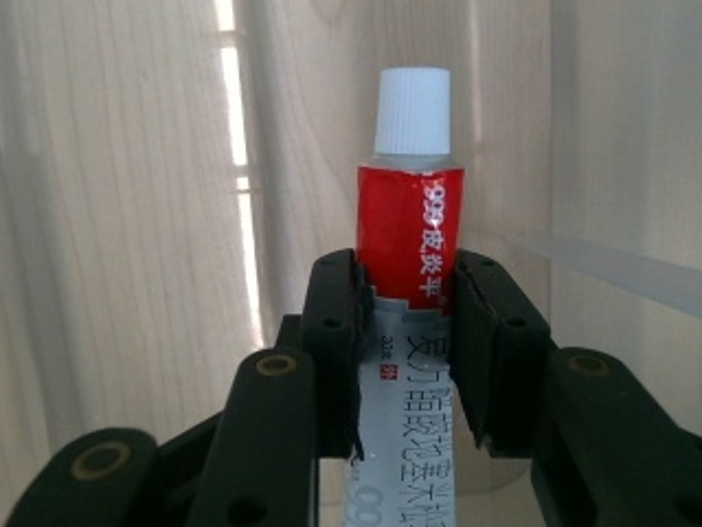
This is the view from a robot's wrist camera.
How far is the red-and-white tube from where the picture was taken, in cm? Format: JSON
=> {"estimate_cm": 9}
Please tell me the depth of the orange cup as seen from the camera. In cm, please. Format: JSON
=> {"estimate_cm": null}
